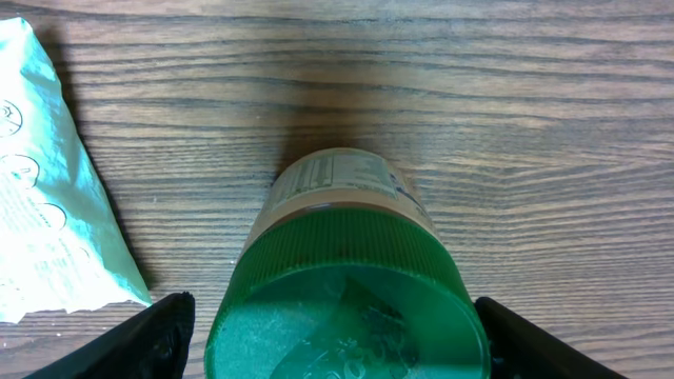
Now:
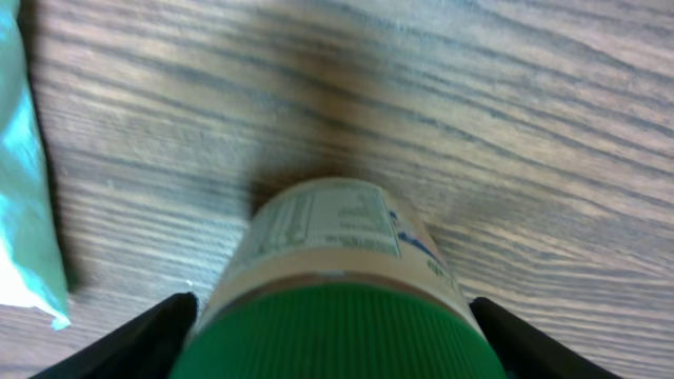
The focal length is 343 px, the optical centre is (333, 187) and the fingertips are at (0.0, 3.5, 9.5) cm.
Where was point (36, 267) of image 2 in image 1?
[121, 271]
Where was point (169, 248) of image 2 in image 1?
[209, 239]
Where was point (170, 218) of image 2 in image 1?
[203, 215]
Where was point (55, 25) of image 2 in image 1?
[87, 95]
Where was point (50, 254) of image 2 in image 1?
[127, 260]
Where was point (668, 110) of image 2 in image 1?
[572, 22]
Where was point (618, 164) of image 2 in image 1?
[545, 79]
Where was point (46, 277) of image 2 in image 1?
[129, 277]
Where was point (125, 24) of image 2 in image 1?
[133, 77]
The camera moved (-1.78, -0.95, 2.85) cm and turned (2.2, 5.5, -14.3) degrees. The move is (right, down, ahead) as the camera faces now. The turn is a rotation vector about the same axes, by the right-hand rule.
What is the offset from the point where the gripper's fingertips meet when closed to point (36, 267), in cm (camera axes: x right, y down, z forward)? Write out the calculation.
In image 1: (121, 271)
Lens distortion: small
With the camera's turn undone = (121, 271) rotated by (-2.2, -5.5, 14.3) degrees = (53, 228)
Shift in y = 228 - 267 = -39 px
Pixels from centre = 228 - 187 = 41 px
Depth = (focal length × move down - pixels from centre × move ahead) / shift = (343 × (-0.95) - 41 × 2.85) / (-39) = (-325.85 - 116.85) / (-39) = -442.7 / (-39) = 11.4 cm
Right of the camera = (x - centre x) × depth / focal length = (36 - 333) × 11.4 / 343 = -9.9 cm
Down from the camera = (y - centre y) × depth / focal length = (267 - 187) × 11.4 / 343 = 2.7 cm
Offset = (right, down, depth) - fingertips = (-9.9, 2.7, 11.4) - (0.0, 3.5, 9.5) = (-9.9, -0.8, 1.9) cm
Between the fingers? no
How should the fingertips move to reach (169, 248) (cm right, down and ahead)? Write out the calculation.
In image 1: (209, 239)
Lens distortion: small
With the camera's turn undone = (209, 239) rotated by (-2.2, -5.5, 14.3) degrees = (159, 217)
Shift in y = 217 - 248 = -31 px
Pixels from centre = 217 - 187 = 30 px
Depth = (focal length × move down - pixels from centre × move ahead) / shift = (343 × (-0.95) - 30 × 2.85) / (-31) = (-325.85 - 85.5) / (-31) = -411.35 / (-31) = 13.3 cm
Right of the camera = (x - centre x) × depth / focal length = (169 - 333) × 13.3 / 343 = -6.4 cm
Down from the camera = (y - centre y) × depth / focal length = (248 - 187) × 13.3 / 343 = 2.4 cm
Offset = (right, down, depth) - fingertips = (-6.4, 2.4, 13.3) - (0.0, 3.5, 9.5) = (-6.4, -1.1, 3.8) cm
Between the fingers? no
